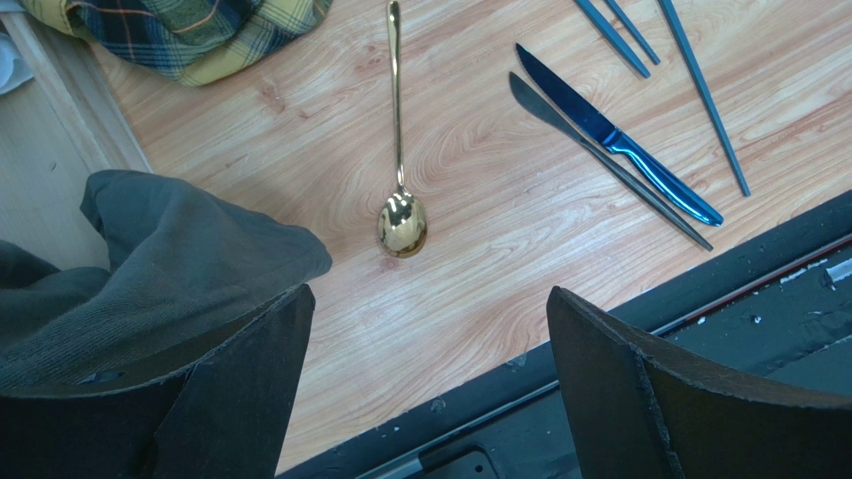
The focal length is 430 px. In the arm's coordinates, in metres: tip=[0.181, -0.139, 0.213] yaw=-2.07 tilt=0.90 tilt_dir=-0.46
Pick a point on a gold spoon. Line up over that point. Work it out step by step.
Gold spoon: pixel (400, 215)
Where the gripper would land: (443, 272)
Gap right in the picture ≈ -0.034 m
Gap up in the picture ≈ 0.045 m
Picture right, in the arm's axes = (cos(yaw), sin(yaw)) = (cos(-2.07), sin(-2.07)) = (-0.479, -0.878)
Picture up, in the arm's axes = (-sin(yaw), cos(yaw)) = (0.878, -0.479)
Move = gap right × picture right + gap up × picture up = -0.034 × (-0.479, -0.878) + 0.045 × (0.878, -0.479) = (0.056, 0.008) m
Goal = tip + move = (0.181, -0.139) + (0.056, 0.008) = (0.237, -0.131) m
Distance to move = √(0.056² + 0.008²) = 0.057 m
Lined up to begin with (within 0.02 m)? 0.057 ≥ 0.02, so no
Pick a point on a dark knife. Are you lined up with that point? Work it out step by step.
Dark knife: pixel (600, 159)
Where the gripper would land: (443, 272)
Gap right in the picture ≈ 0.126 m
Gap up in the picture ≈ 0.093 m
Picture right, in the arm's axes = (cos(yaw), sin(yaw)) = (cos(-2.07), sin(-2.07)) = (-0.479, -0.878)
Picture up, in the arm's axes = (-sin(yaw), cos(yaw)) = (0.878, -0.479)
Move = gap right × picture right + gap up × picture up = 0.126 × (-0.479, -0.878) + 0.093 × (0.878, -0.479) = (0.021, -0.155) m
Goal = tip + move = (0.181, -0.139) + (0.021, -0.155) = (0.202, -0.294) m
Distance to move = √(0.021² + (-0.155)²) = 0.156 m
Lined up (within 0.02 m)? 0.156 ≥ 0.02, so no
